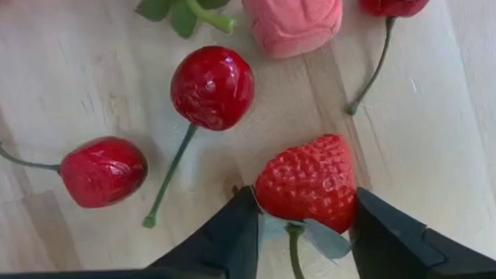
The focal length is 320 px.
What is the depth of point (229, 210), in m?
0.084
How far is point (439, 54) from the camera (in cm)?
11.8
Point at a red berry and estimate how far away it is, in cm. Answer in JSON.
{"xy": [305, 183], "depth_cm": 9.2}
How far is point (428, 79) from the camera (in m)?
0.119
